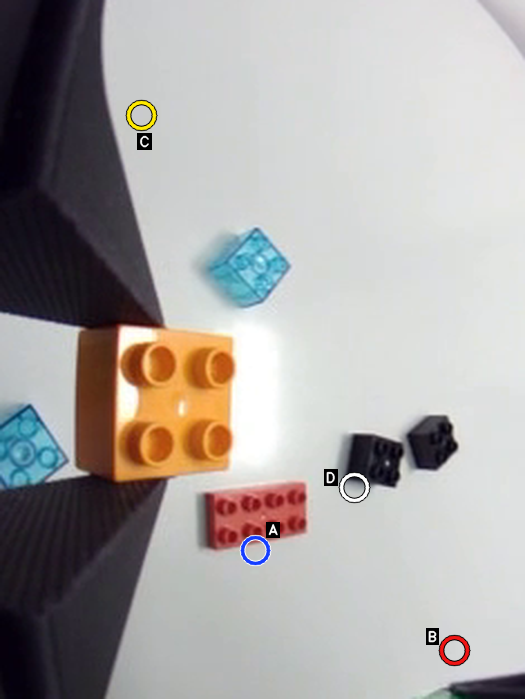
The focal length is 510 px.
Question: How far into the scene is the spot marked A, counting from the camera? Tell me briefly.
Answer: Somewhere near 0.279 m.

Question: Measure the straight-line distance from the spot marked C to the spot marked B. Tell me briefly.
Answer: 0.497 m

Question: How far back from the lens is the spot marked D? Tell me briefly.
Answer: Close to 0.329 m.

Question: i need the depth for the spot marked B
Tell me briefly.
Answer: I'd estimate 0.387 m.

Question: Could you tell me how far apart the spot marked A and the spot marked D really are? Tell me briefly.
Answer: That's roughly 0.086 m.

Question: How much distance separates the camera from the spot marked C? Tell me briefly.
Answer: Looks like 0.265 m.

